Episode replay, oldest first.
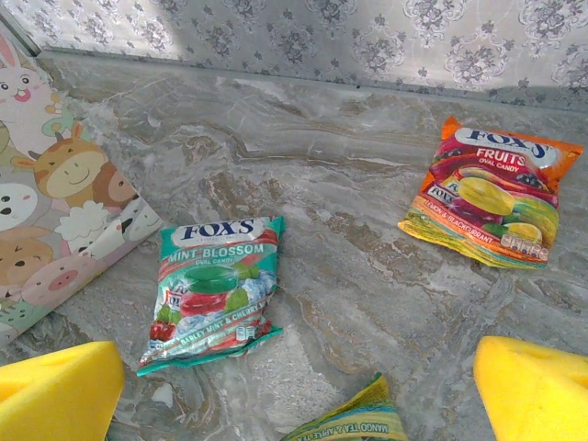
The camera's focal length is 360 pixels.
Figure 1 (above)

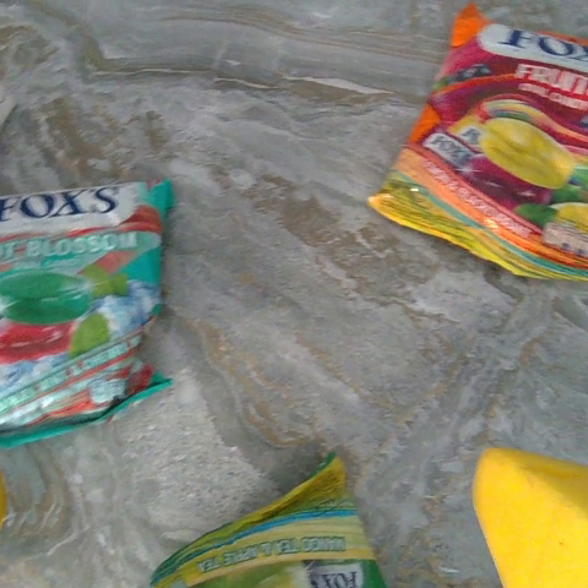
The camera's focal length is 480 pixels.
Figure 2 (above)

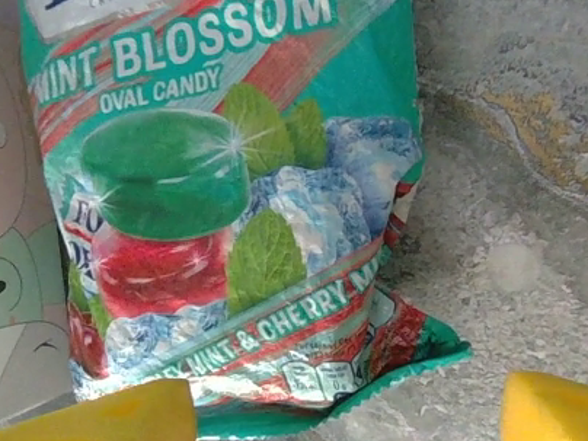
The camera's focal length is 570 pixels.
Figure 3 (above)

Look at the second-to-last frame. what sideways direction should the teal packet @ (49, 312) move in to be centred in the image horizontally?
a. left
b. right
b.
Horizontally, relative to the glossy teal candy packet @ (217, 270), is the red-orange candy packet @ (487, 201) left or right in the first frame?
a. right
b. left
a.
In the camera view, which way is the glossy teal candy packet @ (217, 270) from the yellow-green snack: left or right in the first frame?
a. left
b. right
a.
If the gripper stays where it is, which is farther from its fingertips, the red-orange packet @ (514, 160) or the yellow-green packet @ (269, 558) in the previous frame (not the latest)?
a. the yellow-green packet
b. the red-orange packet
b.
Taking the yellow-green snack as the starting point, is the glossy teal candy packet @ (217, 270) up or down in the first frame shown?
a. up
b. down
a.
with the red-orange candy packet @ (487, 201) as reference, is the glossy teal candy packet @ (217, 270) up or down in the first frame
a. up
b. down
b.
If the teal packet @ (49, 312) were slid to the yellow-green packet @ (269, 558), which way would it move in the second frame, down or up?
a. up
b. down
b.
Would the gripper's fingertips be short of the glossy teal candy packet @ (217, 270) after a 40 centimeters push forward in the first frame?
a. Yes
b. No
b.
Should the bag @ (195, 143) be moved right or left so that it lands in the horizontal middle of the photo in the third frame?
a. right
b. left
a.
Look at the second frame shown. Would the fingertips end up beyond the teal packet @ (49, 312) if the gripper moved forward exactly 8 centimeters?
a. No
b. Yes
a.
